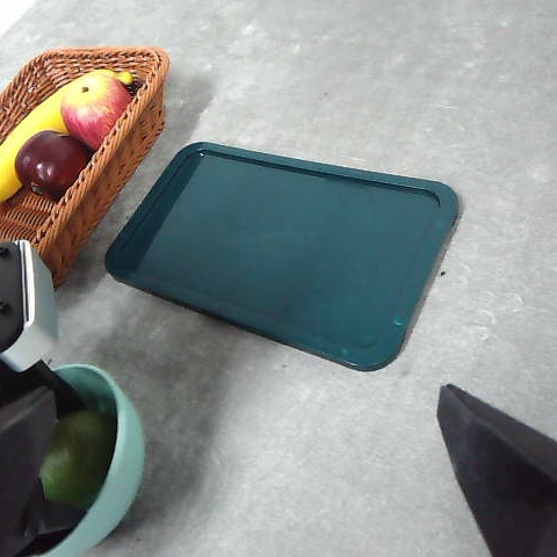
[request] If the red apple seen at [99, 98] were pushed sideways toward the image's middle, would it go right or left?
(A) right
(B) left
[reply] A
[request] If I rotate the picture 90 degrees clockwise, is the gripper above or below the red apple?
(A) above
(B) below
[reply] B
